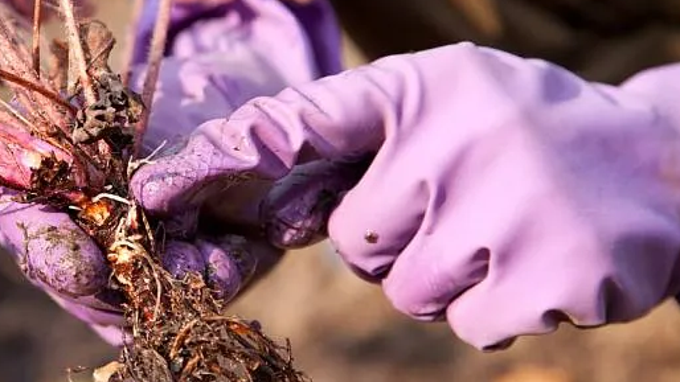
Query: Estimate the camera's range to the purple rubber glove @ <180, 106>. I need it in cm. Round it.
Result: It's 48 cm away.
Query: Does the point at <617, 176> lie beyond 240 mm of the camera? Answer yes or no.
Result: yes
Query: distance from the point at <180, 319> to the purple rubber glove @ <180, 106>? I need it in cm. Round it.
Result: I get 8 cm.
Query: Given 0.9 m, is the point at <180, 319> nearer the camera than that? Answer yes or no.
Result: yes
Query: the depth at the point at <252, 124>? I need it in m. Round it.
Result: The depth is 0.44 m.
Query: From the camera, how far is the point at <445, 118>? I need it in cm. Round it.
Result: Looks like 45 cm.
